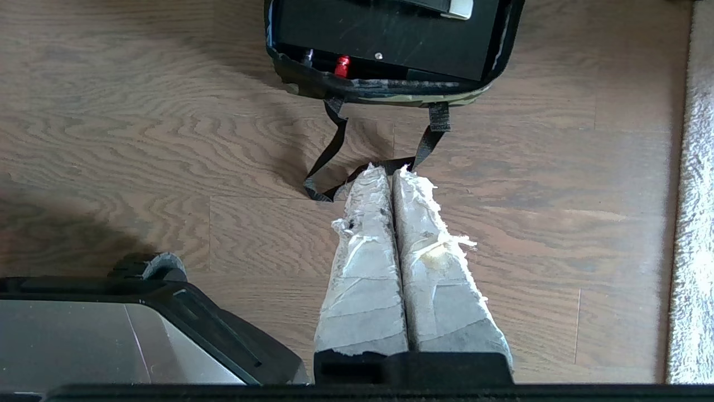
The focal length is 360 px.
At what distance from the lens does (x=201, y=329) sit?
1.215ft

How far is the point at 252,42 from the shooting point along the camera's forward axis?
0.575 m

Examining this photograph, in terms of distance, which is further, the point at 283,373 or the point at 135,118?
the point at 135,118

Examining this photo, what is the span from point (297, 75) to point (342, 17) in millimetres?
89

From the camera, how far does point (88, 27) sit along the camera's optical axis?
0.583 m

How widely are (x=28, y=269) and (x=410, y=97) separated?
69.3 centimetres

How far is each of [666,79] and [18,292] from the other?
0.890m

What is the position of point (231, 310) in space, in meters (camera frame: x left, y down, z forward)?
(0.215, 0.181, 0.605)

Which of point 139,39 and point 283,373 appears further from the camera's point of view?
point 139,39

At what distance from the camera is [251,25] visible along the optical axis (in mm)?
574

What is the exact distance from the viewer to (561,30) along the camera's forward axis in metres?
0.560

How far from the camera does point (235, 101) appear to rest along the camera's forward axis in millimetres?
581

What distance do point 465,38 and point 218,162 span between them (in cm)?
41.3

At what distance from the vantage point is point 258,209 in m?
0.590

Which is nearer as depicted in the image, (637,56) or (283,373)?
(283,373)

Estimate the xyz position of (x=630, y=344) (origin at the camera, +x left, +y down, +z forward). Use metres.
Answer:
(-0.450, 0.234, 0.589)

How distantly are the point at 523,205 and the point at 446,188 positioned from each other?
0.126m

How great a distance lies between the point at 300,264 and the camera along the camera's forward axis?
595 millimetres

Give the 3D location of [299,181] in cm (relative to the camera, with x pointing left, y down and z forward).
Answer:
(9.5, -3.4, 58.6)

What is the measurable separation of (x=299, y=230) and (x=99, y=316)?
0.297 m

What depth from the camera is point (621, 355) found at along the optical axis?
590 millimetres
